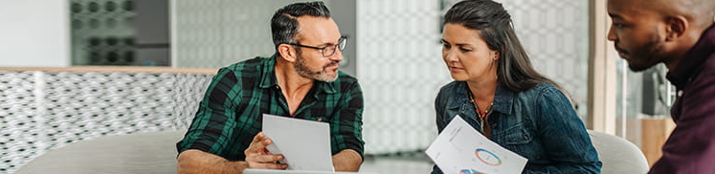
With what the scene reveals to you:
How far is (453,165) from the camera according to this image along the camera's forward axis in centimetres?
125

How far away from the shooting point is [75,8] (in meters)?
6.87

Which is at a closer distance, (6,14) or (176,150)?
(176,150)

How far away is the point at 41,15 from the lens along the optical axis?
4947 millimetres

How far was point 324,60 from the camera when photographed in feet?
6.09

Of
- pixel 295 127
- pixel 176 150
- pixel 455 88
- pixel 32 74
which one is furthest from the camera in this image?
pixel 32 74

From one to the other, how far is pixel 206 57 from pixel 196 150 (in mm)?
5219

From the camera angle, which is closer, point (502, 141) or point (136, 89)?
point (502, 141)

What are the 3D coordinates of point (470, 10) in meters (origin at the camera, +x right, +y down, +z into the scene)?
(0.26, -0.18, 1.55)

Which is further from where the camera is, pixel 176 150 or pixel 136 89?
pixel 136 89

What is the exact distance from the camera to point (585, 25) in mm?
4684

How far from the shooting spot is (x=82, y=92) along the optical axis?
13.1ft

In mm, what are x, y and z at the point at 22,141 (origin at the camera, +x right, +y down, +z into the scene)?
(-2064, 340, 3931)

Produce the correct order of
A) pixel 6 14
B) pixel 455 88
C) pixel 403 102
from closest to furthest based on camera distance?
pixel 455 88 → pixel 6 14 → pixel 403 102

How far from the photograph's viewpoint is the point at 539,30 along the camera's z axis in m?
5.11

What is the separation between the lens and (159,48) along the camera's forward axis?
22.4ft

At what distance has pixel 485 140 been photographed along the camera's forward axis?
4.12ft

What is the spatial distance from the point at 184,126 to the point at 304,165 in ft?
9.80

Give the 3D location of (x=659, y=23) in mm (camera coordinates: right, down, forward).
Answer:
(442, -94, 990)

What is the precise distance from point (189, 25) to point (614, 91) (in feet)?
15.2

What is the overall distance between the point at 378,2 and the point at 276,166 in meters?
4.34

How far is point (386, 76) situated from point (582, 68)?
1.88m

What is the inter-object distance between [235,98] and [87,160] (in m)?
0.55
